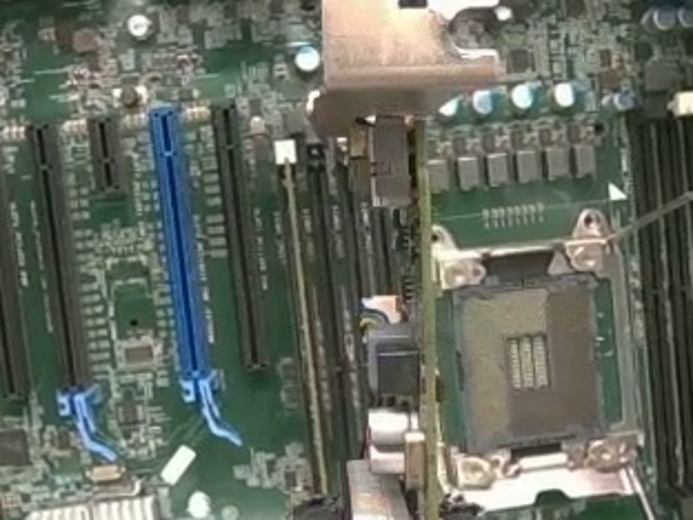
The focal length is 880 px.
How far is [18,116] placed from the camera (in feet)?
0.95

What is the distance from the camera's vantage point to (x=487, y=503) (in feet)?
0.98

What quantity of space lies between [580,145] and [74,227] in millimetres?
175

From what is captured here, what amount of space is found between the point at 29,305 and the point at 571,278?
0.19m

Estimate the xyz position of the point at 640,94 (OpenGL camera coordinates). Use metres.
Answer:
(0.104, 0.058, -0.310)

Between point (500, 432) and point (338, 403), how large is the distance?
0.06 m

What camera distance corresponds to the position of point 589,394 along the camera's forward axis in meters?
0.31

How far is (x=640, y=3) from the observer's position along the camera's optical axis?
0.31 meters

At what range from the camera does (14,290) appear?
29.1 centimetres

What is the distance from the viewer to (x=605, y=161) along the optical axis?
0.31m

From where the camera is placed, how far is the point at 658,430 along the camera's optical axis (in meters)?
0.32

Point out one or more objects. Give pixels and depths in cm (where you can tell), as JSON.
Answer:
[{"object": "open cpu socket", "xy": [527, 363], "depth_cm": 30.8}, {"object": "gpu", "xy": [394, 72]}]

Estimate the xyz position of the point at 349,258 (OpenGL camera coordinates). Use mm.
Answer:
(1, 0, -301)

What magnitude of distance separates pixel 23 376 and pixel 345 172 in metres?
0.13

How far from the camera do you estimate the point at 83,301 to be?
295 mm
